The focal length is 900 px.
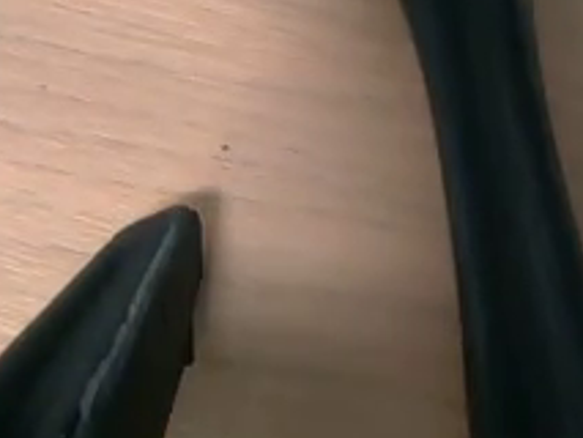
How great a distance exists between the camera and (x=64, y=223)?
15.9cm

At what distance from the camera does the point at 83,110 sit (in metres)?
0.164

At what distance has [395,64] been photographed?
0.156 meters

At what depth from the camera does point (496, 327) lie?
0.128 meters

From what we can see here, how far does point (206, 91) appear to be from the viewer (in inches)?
6.35

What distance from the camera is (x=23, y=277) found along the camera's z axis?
157 millimetres

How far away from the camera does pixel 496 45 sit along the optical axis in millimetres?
138

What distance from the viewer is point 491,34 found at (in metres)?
0.138

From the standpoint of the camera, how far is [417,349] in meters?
0.140
